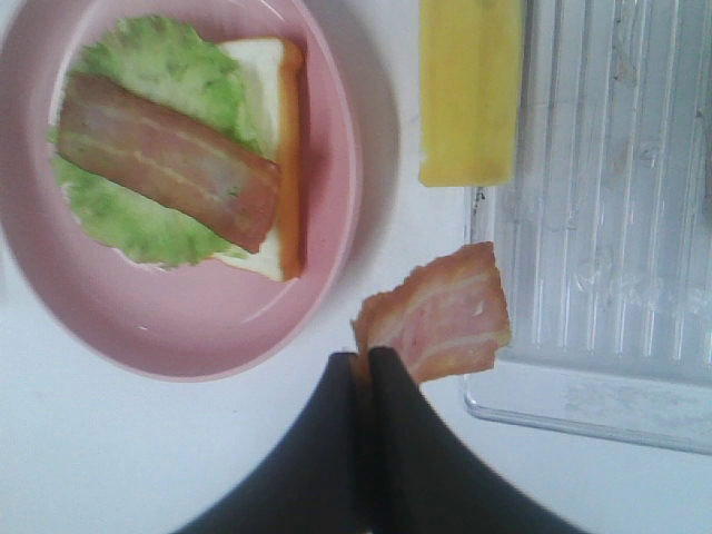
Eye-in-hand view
I'm about to grab the bacon strip @ <147, 147>. How wide is it in centimetres? Tell me briefly. Maybe 4.4 centimetres.
How far is the bacon strip @ <147, 147> to the bread slice @ <270, 61> in centimetres? Tell me briefly. approx 7.3 centimetres
